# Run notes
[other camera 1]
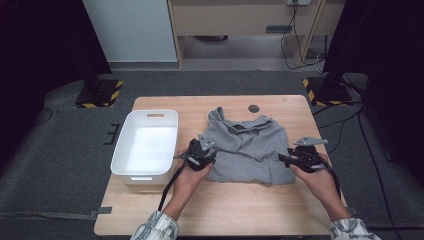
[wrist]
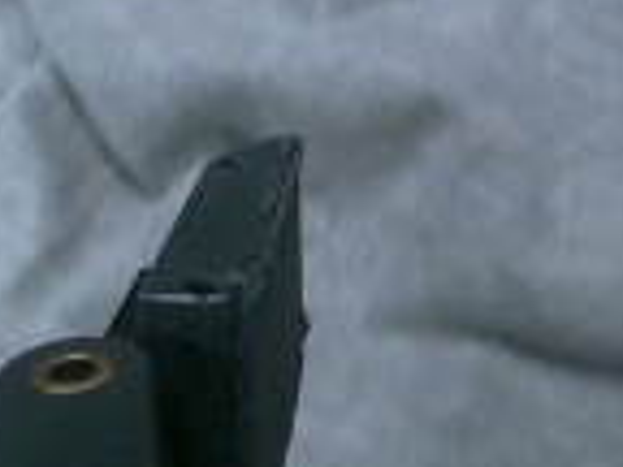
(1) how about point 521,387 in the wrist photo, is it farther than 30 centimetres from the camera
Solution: no
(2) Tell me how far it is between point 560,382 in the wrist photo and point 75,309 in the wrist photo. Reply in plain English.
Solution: ~9.1 centimetres
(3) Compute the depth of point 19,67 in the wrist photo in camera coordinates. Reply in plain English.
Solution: 21.0 centimetres from the camera.
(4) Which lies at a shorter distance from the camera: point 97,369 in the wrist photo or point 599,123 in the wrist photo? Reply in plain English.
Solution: Point 97,369 in the wrist photo, by the look of it.
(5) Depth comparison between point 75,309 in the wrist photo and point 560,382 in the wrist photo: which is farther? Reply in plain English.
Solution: It would be point 75,309 in the wrist photo.
